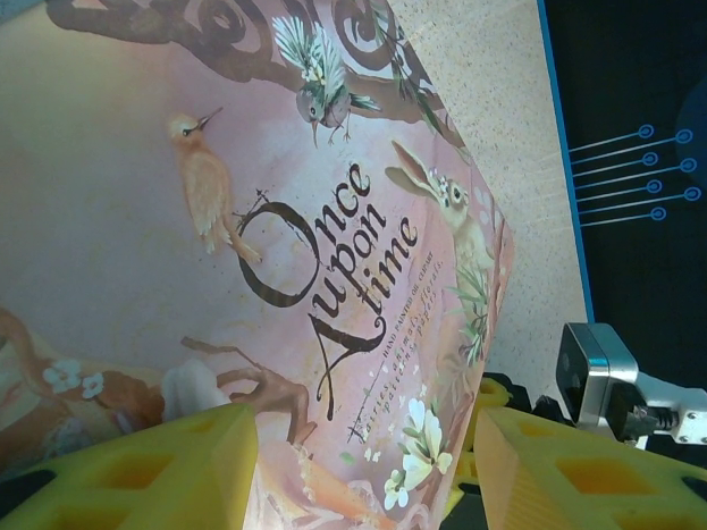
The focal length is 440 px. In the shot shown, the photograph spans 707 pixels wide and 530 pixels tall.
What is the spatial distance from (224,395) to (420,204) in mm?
97

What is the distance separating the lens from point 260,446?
0.106 metres

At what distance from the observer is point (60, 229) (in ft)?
0.268

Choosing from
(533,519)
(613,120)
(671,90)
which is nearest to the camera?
(533,519)

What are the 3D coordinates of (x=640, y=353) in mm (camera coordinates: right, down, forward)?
(406, 125, 615)

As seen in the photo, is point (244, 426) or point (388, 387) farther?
point (388, 387)

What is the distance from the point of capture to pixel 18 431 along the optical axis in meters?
0.073

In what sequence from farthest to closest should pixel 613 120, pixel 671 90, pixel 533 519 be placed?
pixel 613 120 → pixel 671 90 → pixel 533 519

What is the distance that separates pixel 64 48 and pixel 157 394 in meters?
0.071

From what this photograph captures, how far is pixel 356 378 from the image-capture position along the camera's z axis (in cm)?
13.1

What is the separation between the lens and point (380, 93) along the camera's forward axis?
0.150 m

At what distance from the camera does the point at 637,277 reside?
1.990 ft

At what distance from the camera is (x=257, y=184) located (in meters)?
0.113

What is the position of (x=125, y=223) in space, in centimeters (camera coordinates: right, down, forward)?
(-4.6, -0.9, 9.0)

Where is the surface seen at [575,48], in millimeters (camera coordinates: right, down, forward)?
(316, -308, 620)

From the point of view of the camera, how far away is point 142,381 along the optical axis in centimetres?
8.8

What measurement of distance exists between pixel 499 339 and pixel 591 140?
1.298ft

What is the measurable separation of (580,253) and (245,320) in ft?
2.068

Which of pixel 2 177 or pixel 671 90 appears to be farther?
pixel 671 90

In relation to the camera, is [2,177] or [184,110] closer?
[2,177]

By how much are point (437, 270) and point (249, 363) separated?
87 millimetres

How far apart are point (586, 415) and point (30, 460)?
0.225 m

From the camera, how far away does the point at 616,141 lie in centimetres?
60.2
